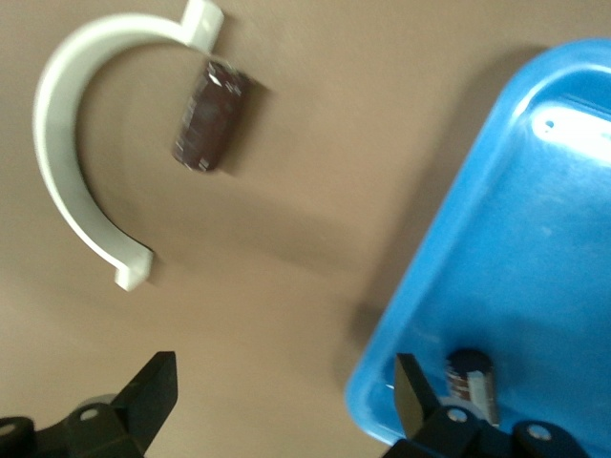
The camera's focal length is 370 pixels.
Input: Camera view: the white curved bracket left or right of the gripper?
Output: Left
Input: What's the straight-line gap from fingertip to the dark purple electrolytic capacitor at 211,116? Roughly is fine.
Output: 145 mm
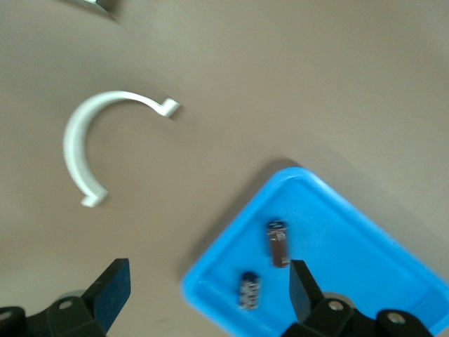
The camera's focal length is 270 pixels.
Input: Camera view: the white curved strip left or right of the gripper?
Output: Left
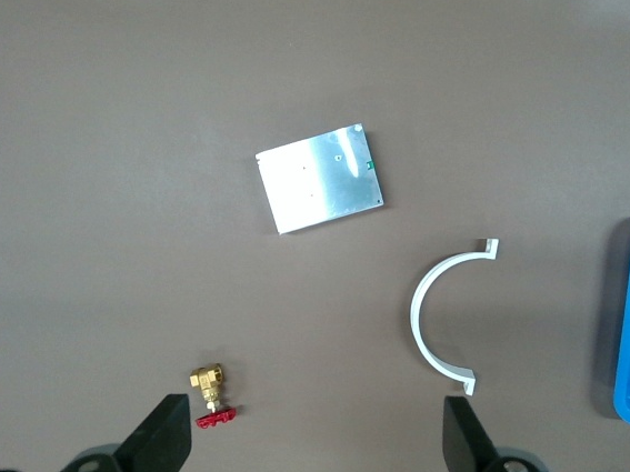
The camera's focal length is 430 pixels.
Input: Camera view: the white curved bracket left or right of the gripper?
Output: Right
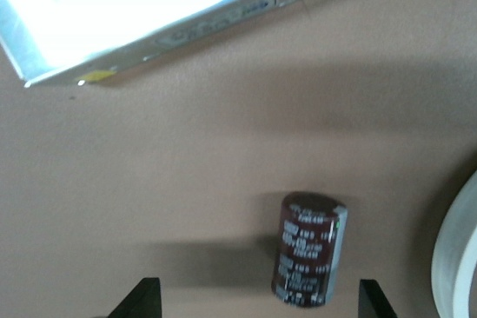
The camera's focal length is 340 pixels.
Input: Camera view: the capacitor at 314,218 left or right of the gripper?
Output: Right
